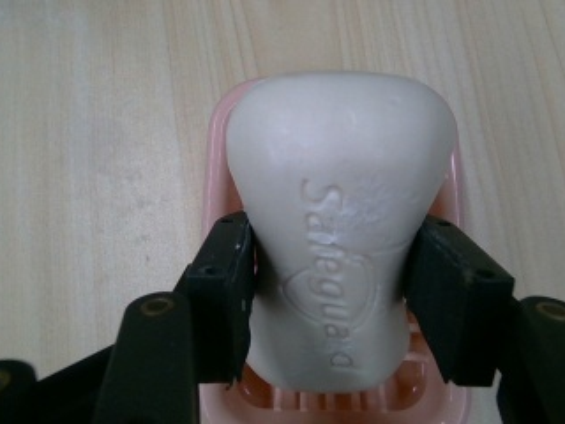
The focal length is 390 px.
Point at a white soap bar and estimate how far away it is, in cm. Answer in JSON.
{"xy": [341, 140], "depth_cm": 7.6}
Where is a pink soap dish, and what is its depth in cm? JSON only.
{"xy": [410, 400], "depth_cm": 12.5}
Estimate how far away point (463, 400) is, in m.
0.12
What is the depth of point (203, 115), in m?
0.17
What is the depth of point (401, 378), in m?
0.13
